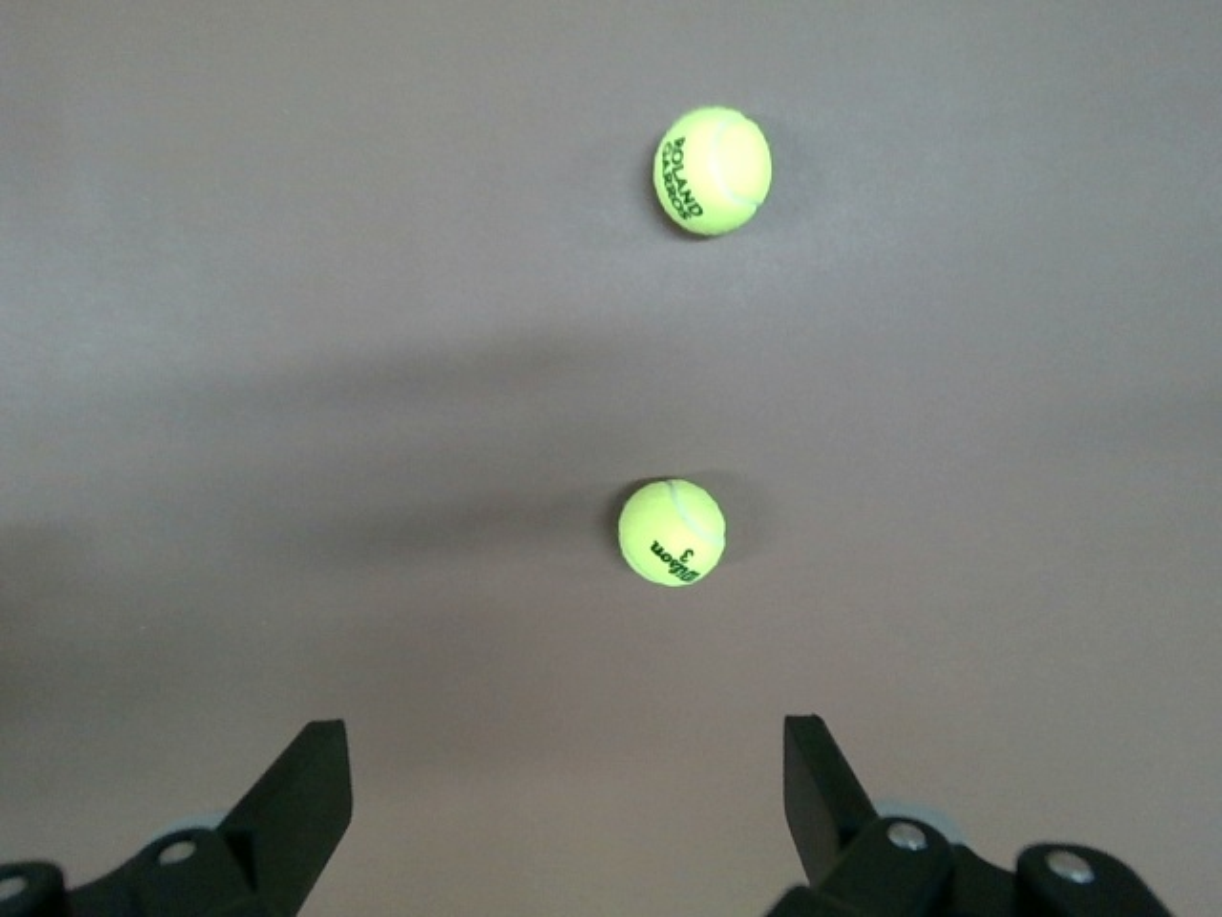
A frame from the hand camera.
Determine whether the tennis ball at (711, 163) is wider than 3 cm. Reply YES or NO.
YES
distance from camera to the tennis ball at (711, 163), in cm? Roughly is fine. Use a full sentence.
The tennis ball at (711, 163) sits 40 cm from the camera.
